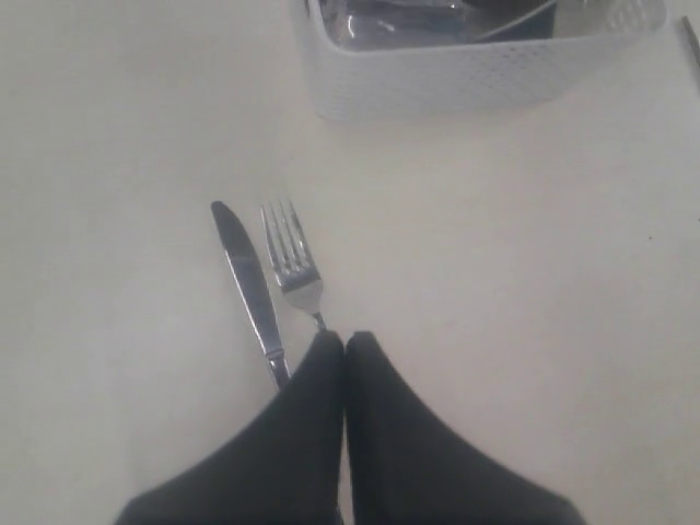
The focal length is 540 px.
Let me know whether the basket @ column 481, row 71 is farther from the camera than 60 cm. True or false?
false
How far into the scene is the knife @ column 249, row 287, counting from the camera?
That's 32.4 cm.
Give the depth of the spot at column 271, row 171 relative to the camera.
I'd estimate 35.2 cm.
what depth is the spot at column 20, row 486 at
Around 27.9 cm.
